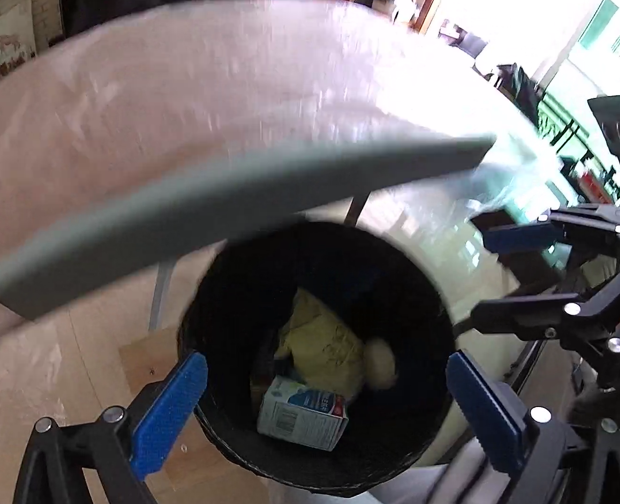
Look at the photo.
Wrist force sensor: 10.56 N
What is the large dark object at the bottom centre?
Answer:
It is a black bin with a few things inside.
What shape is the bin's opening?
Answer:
Roughly round
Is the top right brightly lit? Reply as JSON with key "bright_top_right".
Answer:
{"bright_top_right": true}
How much distance separates the camera from the blue-and-white carton at (302, 416)? No need to be exact. Use a full sentence.
Answer:
The blue-and-white carton at (302, 416) sits 24 cm from the camera.
I need the actual distance from the table leg at (160, 293) to the spot at pixel (446, 266), not the on-screen one. No need to be exact. Use a full sentence.
Answer:
distance from the table leg at (160, 293) to the spot at pixel (446, 266) is roughly 109 cm
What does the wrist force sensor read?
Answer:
10.56 N
